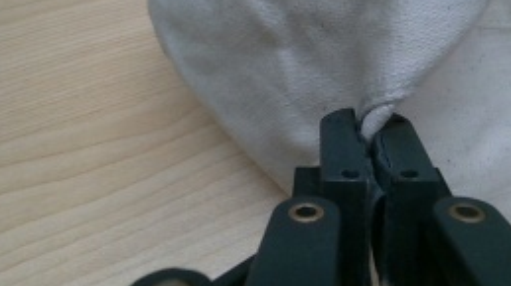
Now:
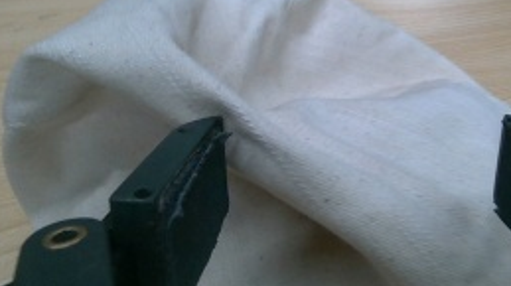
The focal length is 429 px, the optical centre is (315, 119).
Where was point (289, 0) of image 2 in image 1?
out of view
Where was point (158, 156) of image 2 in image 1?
on the gripper
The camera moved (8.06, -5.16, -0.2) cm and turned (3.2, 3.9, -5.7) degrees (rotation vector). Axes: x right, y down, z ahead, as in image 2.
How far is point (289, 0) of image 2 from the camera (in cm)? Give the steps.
In image 1: out of view, so can't triangulate
Depth by eye: about 21.0 cm
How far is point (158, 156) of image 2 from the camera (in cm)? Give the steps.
In image 1: it moves with the camera, so can't triangulate
Depth by eye: about 8.1 cm
